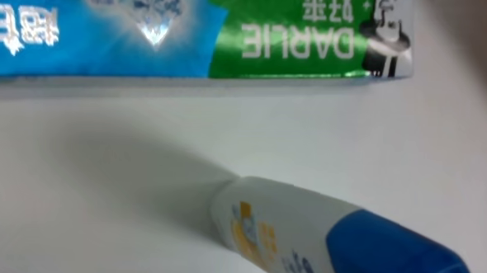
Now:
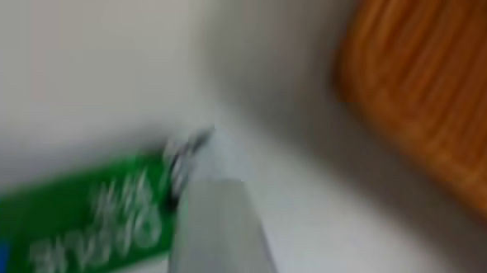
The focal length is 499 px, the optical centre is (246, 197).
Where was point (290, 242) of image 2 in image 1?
[407, 149]
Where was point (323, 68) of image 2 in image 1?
out of view
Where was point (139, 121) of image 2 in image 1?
out of view
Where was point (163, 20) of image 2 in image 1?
out of view
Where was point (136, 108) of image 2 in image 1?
out of view
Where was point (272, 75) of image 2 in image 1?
out of view
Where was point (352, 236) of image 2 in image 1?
[458, 157]
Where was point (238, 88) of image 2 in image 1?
out of view
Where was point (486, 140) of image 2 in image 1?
out of view
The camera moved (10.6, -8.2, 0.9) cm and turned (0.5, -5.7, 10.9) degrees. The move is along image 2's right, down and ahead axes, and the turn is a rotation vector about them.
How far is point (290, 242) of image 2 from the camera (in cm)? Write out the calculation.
Same point in image 1: (407, 149)
Lens distortion: small
Corrected for the turn = (407, 149) rotated by (-0.5, 5.7, -10.9) degrees = (451, 116)
Shift in x = 451 - 290 = 161 px
Pixels from centre = 451 - 246 = 205 px
Depth = (focal length * move right - pixels from centre * move ahead) / shift = (499 * 10.6 - 205 * 0.9) / 161 = (5289.4 - 184.5) / 161 = 5104.9 / 161 = 31.7 cm
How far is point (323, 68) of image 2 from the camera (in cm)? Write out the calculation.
Same point in image 1: out of view, so can't triangulate
Estimated depth: about 28.6 cm
